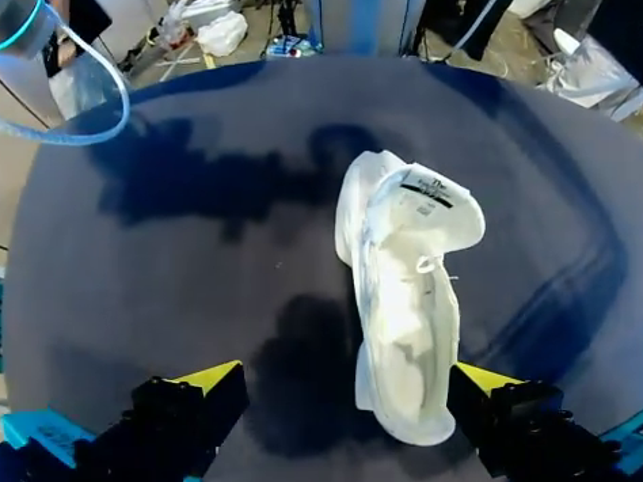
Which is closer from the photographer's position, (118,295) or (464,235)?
(464,235)

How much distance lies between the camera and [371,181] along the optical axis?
27.2 centimetres

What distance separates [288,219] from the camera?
1.100ft

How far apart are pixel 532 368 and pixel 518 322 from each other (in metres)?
0.07

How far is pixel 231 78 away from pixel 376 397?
0.50m

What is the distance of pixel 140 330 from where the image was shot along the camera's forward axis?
311 mm

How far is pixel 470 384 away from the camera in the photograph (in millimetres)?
77

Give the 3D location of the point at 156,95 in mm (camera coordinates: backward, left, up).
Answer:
(-433, 321, 279)

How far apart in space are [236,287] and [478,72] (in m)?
0.53

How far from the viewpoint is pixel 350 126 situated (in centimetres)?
36.9

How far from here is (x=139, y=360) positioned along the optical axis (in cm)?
30.0

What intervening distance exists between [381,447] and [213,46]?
2135 mm

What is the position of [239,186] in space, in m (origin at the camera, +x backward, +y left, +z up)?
(-0.354, 0.106, 0.070)

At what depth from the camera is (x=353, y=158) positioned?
0.35 meters

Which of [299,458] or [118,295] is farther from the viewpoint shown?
[118,295]

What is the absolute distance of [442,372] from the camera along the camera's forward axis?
20.4 centimetres

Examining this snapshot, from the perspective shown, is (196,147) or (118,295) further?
(196,147)

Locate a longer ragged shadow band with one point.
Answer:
(231, 185)
